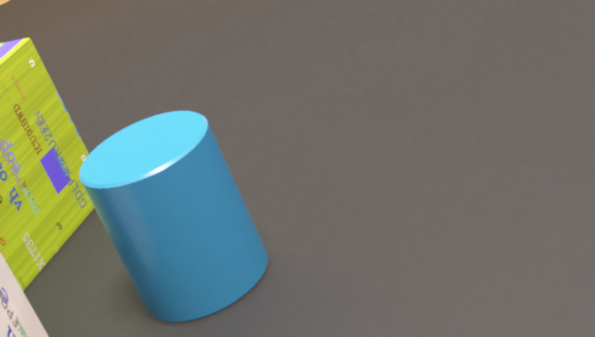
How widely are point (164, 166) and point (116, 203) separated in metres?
0.026

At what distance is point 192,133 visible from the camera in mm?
500

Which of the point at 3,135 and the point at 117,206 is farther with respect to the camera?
the point at 3,135

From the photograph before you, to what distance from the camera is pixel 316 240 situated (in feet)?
1.755

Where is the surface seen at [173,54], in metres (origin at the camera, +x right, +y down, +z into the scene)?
(-0.082, -0.075, 0.808)

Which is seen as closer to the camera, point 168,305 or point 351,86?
point 168,305

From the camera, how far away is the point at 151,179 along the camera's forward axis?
0.483 metres

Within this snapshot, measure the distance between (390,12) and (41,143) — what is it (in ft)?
0.765

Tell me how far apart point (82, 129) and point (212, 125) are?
0.354 ft

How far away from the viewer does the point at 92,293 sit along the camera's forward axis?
56.8cm

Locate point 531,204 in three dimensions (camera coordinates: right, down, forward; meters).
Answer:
(0.095, 0.015, 0.497)

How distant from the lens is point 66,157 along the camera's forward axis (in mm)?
630

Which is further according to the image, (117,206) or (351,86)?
(351,86)

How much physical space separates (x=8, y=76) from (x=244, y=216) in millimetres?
158

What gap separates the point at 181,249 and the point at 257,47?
28.7cm

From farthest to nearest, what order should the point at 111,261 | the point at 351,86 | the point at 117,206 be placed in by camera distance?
the point at 351,86
the point at 111,261
the point at 117,206

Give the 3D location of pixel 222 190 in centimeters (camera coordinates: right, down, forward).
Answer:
(-3.1, 0.9, 50.4)

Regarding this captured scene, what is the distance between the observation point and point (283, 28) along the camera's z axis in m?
0.776

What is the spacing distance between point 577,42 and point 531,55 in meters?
0.023

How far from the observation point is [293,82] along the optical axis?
0.695 m

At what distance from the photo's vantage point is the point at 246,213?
522mm

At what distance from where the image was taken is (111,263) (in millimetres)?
586

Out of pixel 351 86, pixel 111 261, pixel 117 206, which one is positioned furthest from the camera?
pixel 351 86
